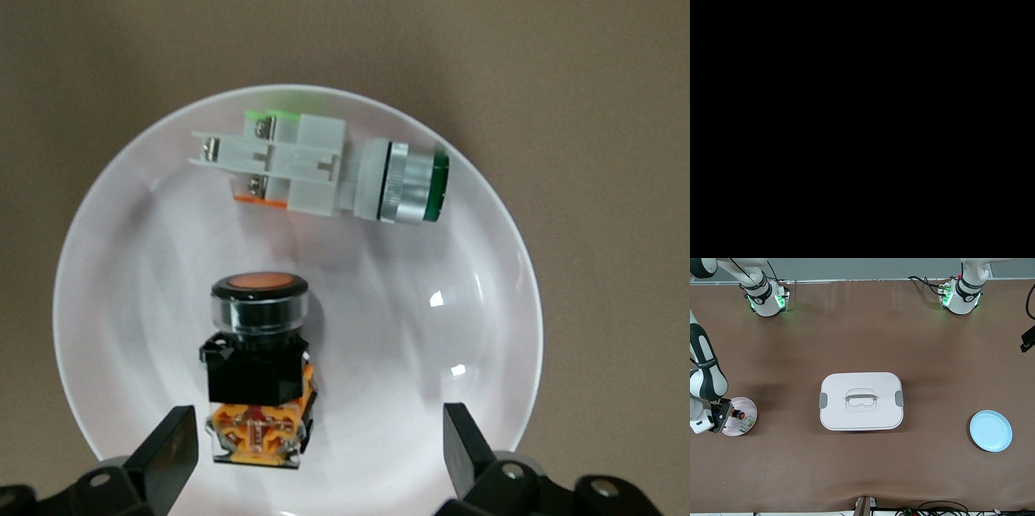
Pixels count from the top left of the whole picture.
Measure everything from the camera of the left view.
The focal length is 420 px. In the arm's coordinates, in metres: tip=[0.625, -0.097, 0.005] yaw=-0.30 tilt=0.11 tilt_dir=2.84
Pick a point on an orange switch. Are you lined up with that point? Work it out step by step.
Orange switch: pixel (259, 365)
Going straight down, the gripper lands at: (320, 411)
Error right in the picture ≈ -0.017 m
Error up in the picture ≈ 0.026 m
Picture right, in the arm's axes = (cos(yaw), sin(yaw)) = (cos(-0.30), sin(-0.30)) = (0.955, -0.296)
Picture up, in the arm's axes = (-sin(yaw), cos(yaw)) = (0.296, 0.955)
Move = error right · picture right + error up · picture up = -0.017 · (0.955, -0.296) + 0.026 · (0.296, 0.955) = (-0.009, 0.030) m
Goal = tip + move = (0.625, -0.097) + (-0.009, 0.030) = (0.616, -0.067) m
Distance to move = √((-0.009)² + 0.030²) = 0.031 m
Lined up (within 0.02 m)? 0.031 ≥ 0.02, so no
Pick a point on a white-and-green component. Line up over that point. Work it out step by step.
White-and-green component: pixel (324, 169)
Going straight down, the gripper lands at: (320, 411)
Error right in the picture ≈ 0.006 m
Error up in the picture ≈ 0.091 m
Picture right, in the arm's axes = (cos(yaw), sin(yaw)) = (cos(-0.30), sin(-0.30)) = (0.955, -0.296)
Picture up, in the arm's axes = (-sin(yaw), cos(yaw)) = (0.296, 0.955)
Move = error right · picture right + error up · picture up = 0.006 · (0.955, -0.296) + 0.091 · (0.296, 0.955) = (0.033, 0.085) m
Goal = tip + move = (0.625, -0.097) + (0.033, 0.085) = (0.658, -0.012) m
Distance to move = √(0.033² + 0.085²) = 0.091 m
Lined up to begin with (within 0.02 m)? 0.091 ≥ 0.02, so no
